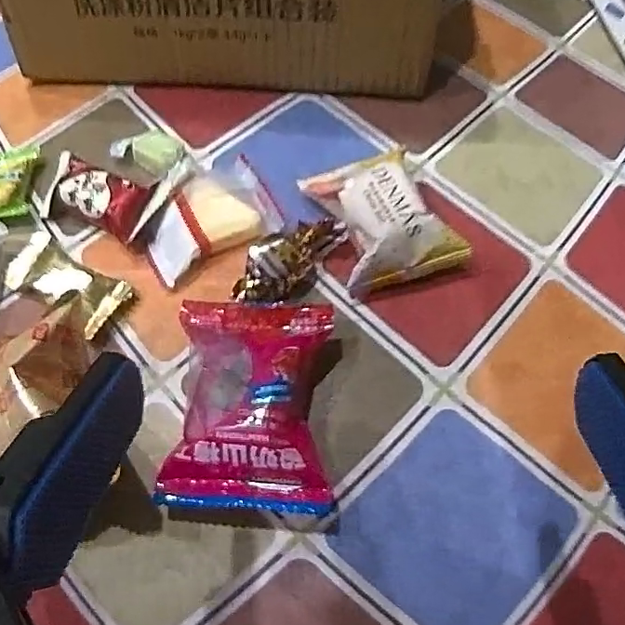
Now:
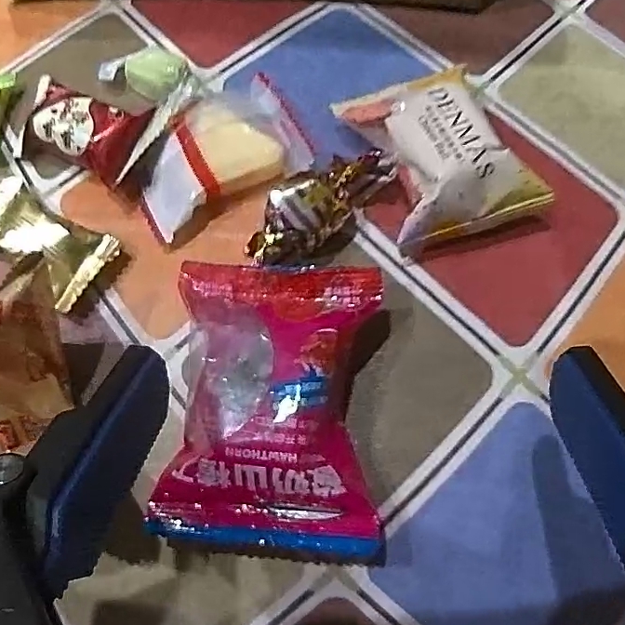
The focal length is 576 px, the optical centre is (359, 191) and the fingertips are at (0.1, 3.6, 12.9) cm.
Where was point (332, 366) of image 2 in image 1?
[295, 375]
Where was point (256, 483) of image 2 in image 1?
[238, 459]
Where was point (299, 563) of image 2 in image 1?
[271, 530]
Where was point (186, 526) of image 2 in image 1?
[184, 497]
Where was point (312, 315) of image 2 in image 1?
[280, 338]
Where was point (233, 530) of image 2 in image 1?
[220, 499]
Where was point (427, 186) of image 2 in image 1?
[369, 244]
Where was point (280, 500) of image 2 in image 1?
[257, 475]
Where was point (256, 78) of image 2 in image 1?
[238, 159]
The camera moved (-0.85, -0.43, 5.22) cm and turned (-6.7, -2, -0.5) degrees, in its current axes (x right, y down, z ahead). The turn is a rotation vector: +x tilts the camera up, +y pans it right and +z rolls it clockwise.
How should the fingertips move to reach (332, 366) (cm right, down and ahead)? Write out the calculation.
Match in image 1: (295, 375)
Lens distortion: small
Corrected for the turn = (295, 375) rotated by (6.7, 2, 0.5) degrees = (316, 302)
Disparity in y = 302 − 366 = -64 px
Pixels from centre = 302 − 191 = 111 px
Depth = (focal length × move down − pixels from centre × move ahead) / disparity = (576 × (-0.43) − 111 × 5.22) / (-64) = (-247.68 − 579.42) / (-64) = -827.1 / (-64) = 12.9 cm
Right of the camera ≈ -0.6 cm
Down from the camera ≈ 4.1 cm
From the fingertips = (right, down, depth) − fingertips = (-0.6, 4.1, 12.9) − (0.1, 3.6, 12.9) = (-0.7, 0.5, 0.0) cm
If I closed now, would that point be between the fingertips? yes
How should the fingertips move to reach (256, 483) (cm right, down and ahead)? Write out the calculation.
Match in image 1: (238, 459)
Lens distortion: noticeable, but triangulation still works here
Corrected for the turn = (238, 459) rotated by (6.7, 2, 0.5) degrees = (262, 379)
Disparity in y = 379 − 483 = -104 px
Pixels from centre = 379 − 191 = 188 px
Depth = (focal length × move down − pixels from centre × move ahead) / disparity = (576 × (-0.43) − 188 × 5.22) / (-104) = (-247.68 − 981.36) / (-104) = -1229.04 / (-104) = 11.8 cm
Right of the camera ≈ -2.4 cm
Down from the camera ≈ 6.7 cm
From the fingertips = (right, down, depth) − fingertips = (-2.4, 6.7, 11.8) − (0.1, 3.6, 12.9) = (-2.5, 3.1, -1.1) cm
If I closed now, would that point be between the fingertips? no
